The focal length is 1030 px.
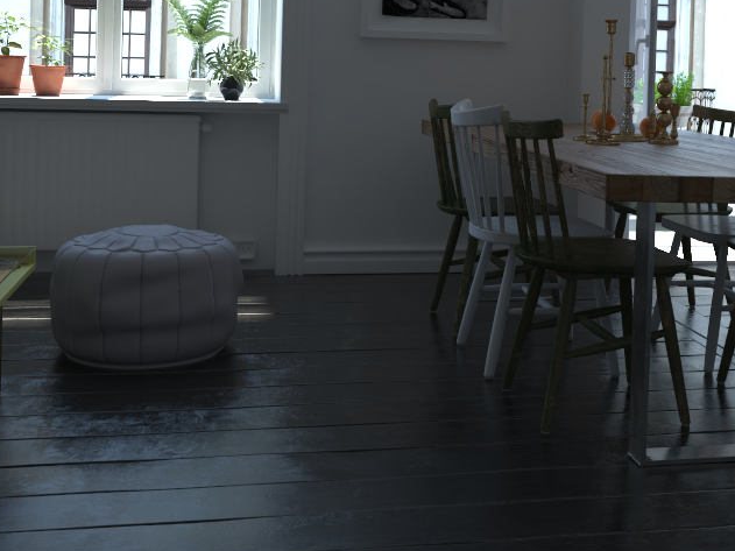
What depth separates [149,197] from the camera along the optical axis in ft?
15.0

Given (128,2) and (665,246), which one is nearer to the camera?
(128,2)

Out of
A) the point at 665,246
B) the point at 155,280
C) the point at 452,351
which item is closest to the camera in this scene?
the point at 155,280

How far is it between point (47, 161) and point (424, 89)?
1673mm

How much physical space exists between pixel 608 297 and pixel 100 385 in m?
2.14

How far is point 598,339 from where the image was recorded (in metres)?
3.70

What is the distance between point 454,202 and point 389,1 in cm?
118

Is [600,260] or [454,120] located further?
[454,120]

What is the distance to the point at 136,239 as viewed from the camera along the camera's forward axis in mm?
3339

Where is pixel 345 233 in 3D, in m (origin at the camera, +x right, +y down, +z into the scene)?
(-0.10, -0.19, 4.71)

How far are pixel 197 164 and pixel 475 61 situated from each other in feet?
4.40

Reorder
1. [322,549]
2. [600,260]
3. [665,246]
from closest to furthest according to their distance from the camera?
1. [322,549]
2. [600,260]
3. [665,246]

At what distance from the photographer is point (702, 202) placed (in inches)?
92.5

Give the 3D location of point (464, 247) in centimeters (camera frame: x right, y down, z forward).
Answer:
(45, -13, 479)

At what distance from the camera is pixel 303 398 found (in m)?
3.03

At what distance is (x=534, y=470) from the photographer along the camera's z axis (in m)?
2.54

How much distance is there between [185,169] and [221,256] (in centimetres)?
132

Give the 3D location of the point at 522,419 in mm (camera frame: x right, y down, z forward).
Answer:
(423, 386, 2880)

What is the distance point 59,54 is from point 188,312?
2.15 metres

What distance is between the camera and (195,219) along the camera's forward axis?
15.2 feet

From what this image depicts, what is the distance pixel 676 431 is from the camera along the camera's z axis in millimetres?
2796

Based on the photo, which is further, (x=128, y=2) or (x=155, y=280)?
(x=128, y=2)

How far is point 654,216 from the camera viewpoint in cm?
244
